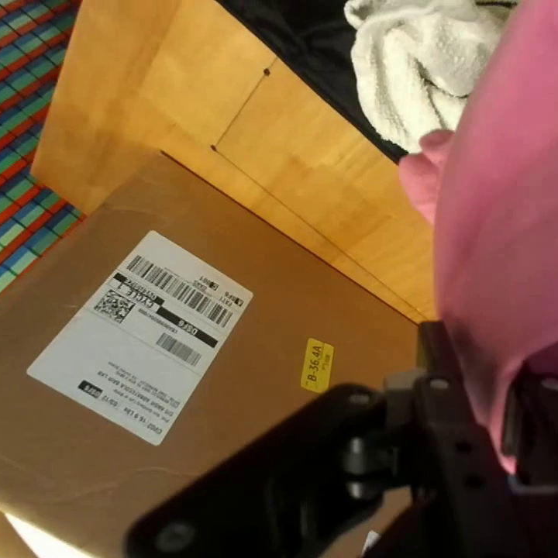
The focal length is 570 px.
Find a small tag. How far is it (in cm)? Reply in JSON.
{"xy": [319, 355], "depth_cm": 50.1}
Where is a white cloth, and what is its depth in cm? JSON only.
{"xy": [426, 39], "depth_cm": 30.8}
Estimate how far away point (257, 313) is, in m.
0.490
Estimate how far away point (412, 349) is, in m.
0.559
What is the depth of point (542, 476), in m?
0.114
